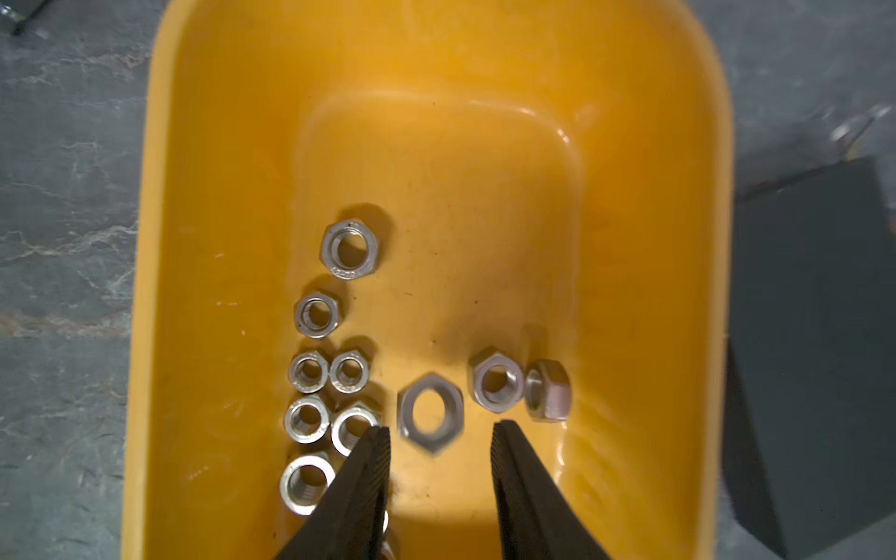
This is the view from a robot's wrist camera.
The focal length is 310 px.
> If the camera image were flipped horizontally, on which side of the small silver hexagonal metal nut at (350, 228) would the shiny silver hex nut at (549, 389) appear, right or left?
Left.
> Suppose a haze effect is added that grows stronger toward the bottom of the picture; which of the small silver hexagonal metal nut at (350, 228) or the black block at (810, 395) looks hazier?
The black block.
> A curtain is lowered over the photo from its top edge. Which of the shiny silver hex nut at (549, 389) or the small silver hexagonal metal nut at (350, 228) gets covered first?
The small silver hexagonal metal nut.
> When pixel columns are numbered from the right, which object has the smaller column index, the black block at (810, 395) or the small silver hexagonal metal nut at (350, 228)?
The black block.
